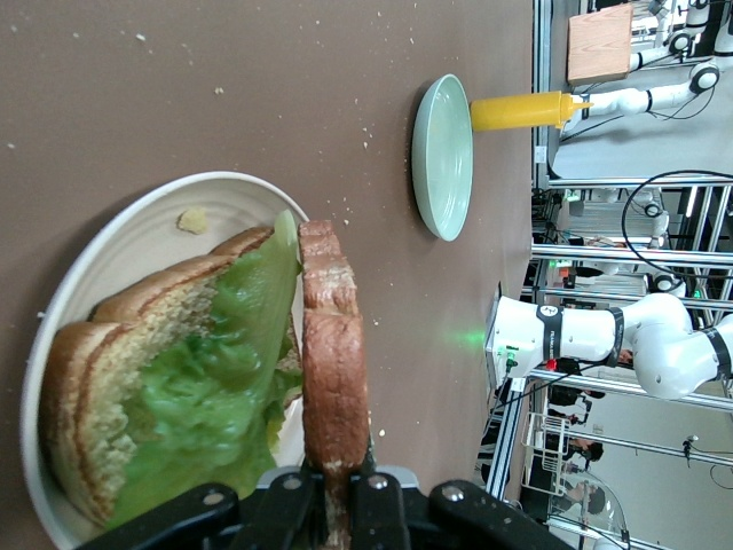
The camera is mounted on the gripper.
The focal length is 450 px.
(1) Checking: how far is the lettuce at (218,390) from my camera right now? Answer in a sentence.
Solution: I'd say 21.0 cm.
(2) which of the point at (469,300) and the point at (343,32) does the camera see from farther away
Answer in a sentence.
Solution: The point at (469,300), it's more distant.
(3) For this image, is the camera closer to the point at (49,361) or not, when compared with the point at (255,410)?
Solution: Yes
(4) How far off is the point at (515,155) from whoever took this picture? Tell me briefly.
Solution: 115.7 cm from the camera.
(5) Give me the range from the camera to the point at (308,262). Answer in a sentence.
Solution: I'd say 17.5 cm.
(6) I want to know how far the point at (272,507) is from the camera. Tell me briefly.
Solution: Looks like 10.5 cm.
(7) Please estimate how far the point at (343,32) lies from the lettuce at (218,390). Answer in a sentence.
Solution: It comes to 28.6 cm.
